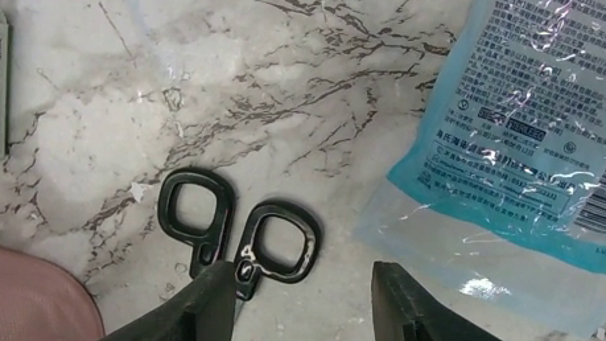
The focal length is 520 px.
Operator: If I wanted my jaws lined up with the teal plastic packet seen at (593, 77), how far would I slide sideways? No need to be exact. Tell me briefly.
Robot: Something like 3 inches to the right.
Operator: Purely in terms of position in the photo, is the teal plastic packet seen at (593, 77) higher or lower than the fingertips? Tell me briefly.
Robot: In the photo, the teal plastic packet seen at (593, 77) appears higher than the fingertips.
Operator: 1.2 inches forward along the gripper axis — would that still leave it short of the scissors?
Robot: yes
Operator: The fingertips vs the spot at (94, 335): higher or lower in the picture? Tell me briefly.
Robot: In the picture, the fingertips appear higher than the spot at (94, 335).
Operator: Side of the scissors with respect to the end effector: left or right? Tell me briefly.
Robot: Should be left.
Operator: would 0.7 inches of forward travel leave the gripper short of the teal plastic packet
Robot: yes
